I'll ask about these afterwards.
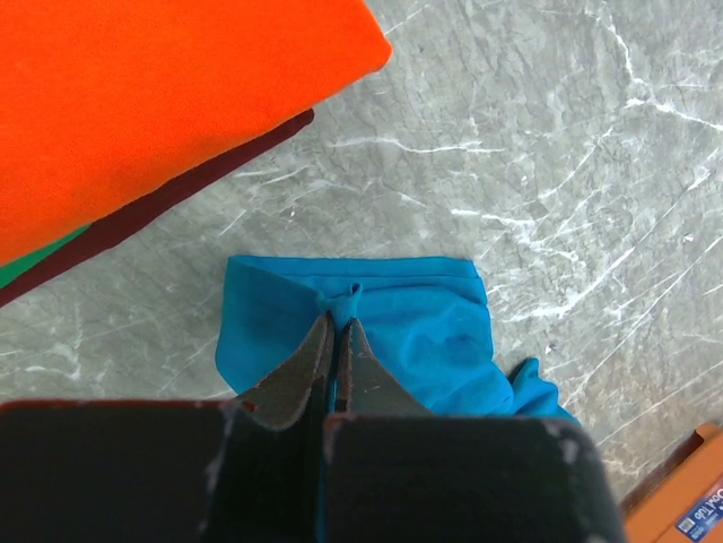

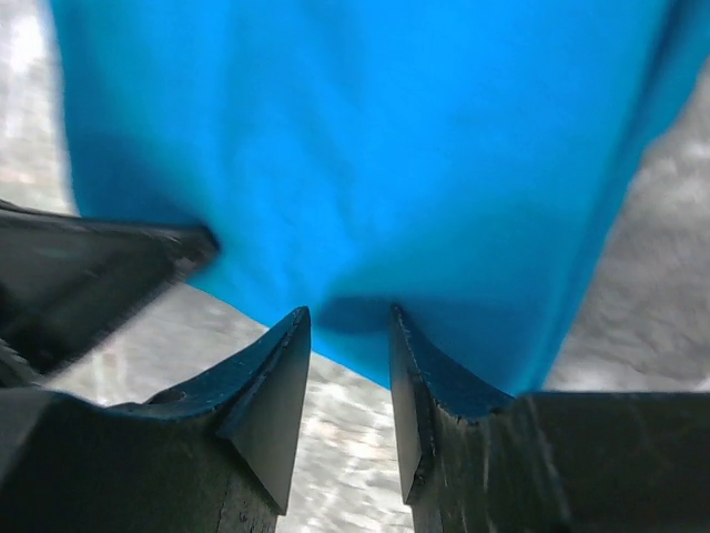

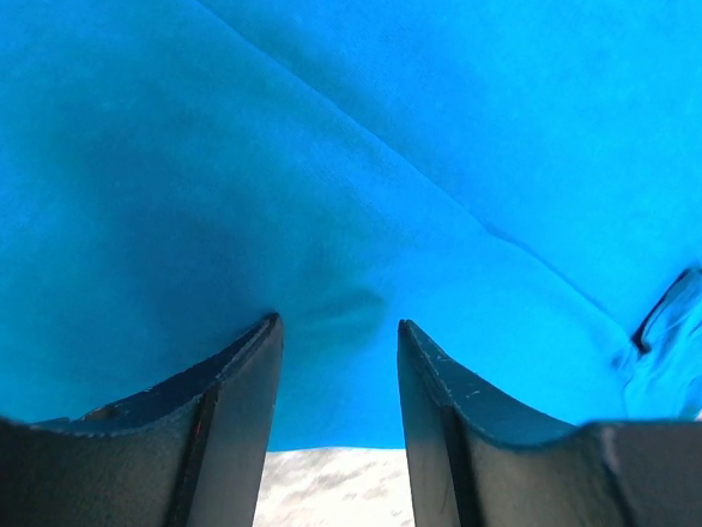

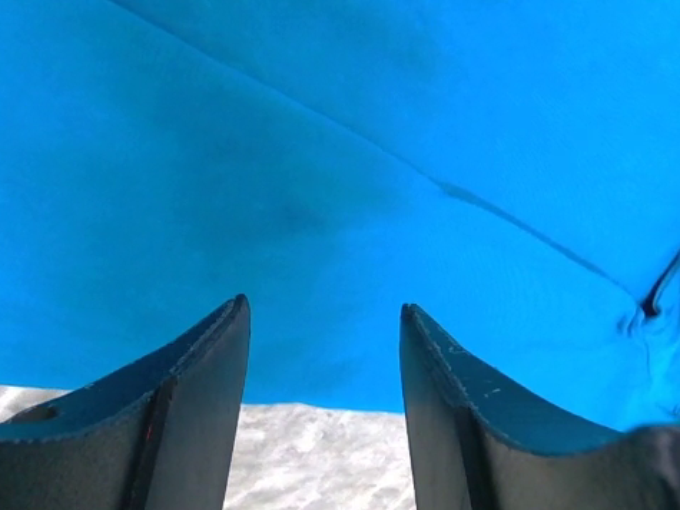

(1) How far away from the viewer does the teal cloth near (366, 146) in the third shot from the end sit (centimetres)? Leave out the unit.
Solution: 14.0
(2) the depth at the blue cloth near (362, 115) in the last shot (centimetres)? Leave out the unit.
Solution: 18.8
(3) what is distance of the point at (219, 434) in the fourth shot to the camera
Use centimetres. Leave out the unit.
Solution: 11.7
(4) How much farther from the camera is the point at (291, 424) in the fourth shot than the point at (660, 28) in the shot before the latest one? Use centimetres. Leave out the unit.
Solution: 8.0
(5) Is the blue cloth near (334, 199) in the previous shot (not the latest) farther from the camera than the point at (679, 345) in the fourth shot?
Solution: Nope
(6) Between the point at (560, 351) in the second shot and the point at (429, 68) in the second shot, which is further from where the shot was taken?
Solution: point at (560, 351) in the second shot
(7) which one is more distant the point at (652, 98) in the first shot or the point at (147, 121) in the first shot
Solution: point at (652, 98) in the first shot
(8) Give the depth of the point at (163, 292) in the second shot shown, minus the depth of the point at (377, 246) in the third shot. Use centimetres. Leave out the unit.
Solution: 2.4
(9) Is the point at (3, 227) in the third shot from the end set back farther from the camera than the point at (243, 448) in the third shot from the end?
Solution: Yep
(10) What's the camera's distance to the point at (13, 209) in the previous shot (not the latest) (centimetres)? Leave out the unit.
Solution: 10.3
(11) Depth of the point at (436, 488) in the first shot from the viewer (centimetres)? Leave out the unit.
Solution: 3.0
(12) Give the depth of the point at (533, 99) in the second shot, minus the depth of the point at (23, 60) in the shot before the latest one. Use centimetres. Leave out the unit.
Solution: 2.1
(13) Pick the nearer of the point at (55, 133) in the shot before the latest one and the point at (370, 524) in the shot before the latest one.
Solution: point at (55, 133) in the shot before the latest one
